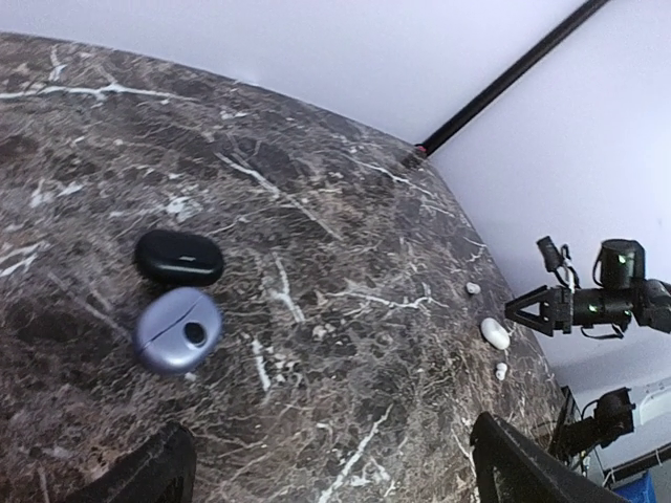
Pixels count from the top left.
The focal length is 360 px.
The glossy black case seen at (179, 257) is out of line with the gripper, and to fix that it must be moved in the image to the right.
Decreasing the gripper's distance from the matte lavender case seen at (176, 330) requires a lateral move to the left.
